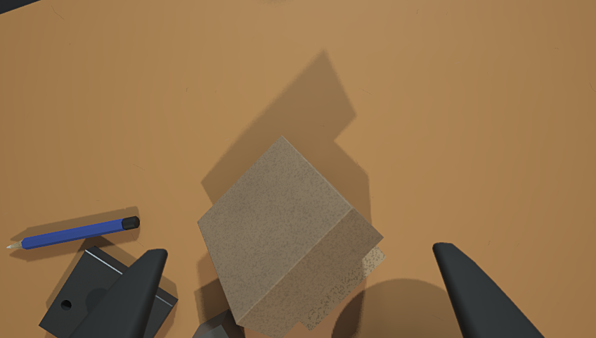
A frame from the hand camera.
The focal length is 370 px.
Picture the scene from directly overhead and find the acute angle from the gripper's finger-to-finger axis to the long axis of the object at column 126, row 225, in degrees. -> 10
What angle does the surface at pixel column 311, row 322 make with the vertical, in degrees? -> 90
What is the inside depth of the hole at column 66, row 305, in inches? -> 0.3
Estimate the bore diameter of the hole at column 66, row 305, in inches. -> 0.3
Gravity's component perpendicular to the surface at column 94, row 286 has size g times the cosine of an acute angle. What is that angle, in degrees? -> 0
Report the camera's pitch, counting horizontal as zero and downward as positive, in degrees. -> 87
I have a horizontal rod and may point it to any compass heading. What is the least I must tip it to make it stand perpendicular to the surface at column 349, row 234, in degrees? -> 51
